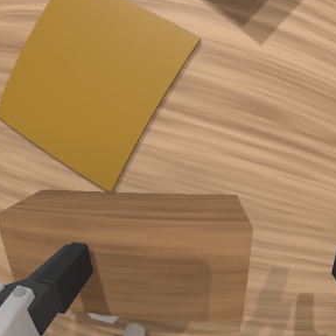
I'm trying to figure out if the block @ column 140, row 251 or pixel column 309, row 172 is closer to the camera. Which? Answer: block @ column 140, row 251
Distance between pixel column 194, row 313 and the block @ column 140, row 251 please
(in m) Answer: 0.039
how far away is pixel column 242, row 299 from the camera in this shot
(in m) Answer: 0.100
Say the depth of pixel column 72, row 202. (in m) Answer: 0.126
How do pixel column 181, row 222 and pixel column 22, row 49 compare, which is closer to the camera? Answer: pixel column 181, row 222
